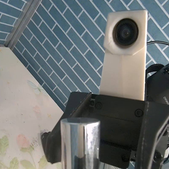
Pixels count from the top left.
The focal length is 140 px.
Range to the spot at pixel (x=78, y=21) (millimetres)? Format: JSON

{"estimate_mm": 676}

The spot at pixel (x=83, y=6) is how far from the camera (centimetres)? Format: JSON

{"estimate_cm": 66}

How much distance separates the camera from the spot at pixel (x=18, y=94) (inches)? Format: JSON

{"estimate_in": 22}

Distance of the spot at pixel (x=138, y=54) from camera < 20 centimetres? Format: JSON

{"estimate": true}

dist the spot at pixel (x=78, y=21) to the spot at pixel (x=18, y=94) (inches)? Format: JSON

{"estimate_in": 16}

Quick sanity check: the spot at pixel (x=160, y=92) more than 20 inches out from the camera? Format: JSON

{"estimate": false}

